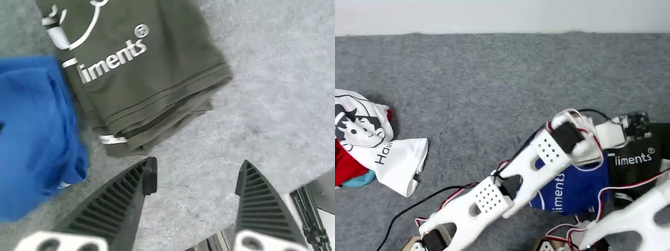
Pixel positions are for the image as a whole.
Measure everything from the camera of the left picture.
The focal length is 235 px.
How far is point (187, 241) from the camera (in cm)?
29.6
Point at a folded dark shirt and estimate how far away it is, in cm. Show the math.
Pixel: (141, 68)
Opposite edges: (71, 87), (203, 18)
Size in the image = √((203 - 71)² + (87 - 18)²) = 149 px
True size ≈ 15.7 cm
Distance from the camera = focal length · true size / size in the image = 235 · 15.7 / 149 = 24.8 cm
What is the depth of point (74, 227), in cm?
8.1
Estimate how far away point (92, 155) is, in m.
0.260
